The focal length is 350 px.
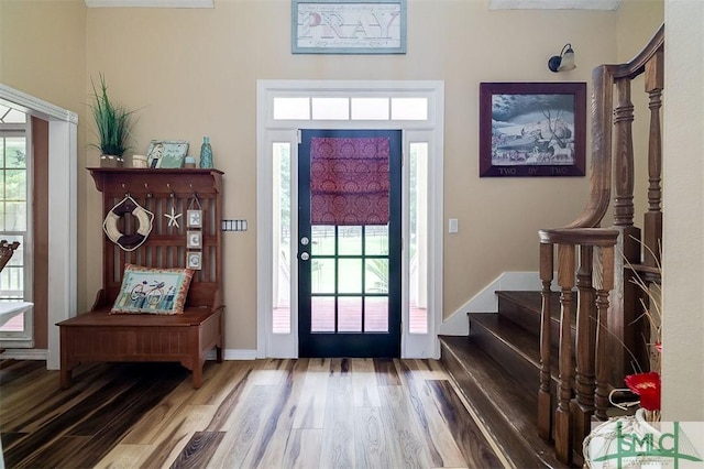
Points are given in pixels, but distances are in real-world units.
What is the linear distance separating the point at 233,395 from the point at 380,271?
4.97ft

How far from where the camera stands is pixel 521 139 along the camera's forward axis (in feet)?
10.2

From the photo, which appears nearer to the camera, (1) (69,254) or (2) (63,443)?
(2) (63,443)

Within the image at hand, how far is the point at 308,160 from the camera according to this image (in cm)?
313

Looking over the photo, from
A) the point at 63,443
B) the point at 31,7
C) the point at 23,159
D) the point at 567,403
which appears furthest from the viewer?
the point at 23,159

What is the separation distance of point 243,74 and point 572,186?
3.08 metres

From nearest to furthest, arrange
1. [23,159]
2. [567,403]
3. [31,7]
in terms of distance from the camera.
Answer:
[567,403], [31,7], [23,159]

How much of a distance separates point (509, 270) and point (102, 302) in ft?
11.6

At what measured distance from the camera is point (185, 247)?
3051 mm

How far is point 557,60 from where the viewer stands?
306 centimetres

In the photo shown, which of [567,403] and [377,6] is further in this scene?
[377,6]

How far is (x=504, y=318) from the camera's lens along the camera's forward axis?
117 inches

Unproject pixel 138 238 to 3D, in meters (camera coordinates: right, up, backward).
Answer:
(-1.79, -0.03, -2.97)

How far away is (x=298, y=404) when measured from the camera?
2385mm

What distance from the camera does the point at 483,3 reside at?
3.11 m

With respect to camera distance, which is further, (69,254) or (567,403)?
(69,254)

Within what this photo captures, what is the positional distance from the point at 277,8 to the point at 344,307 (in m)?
2.69

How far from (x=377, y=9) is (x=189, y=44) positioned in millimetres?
1674

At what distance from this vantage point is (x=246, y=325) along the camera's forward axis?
124 inches

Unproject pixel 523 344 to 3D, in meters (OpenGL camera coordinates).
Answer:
(1.13, -0.72, -2.33)

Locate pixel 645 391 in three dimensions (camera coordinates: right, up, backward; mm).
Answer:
(957, -512, -1156)

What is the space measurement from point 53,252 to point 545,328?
3.59 meters

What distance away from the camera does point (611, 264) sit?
134 cm
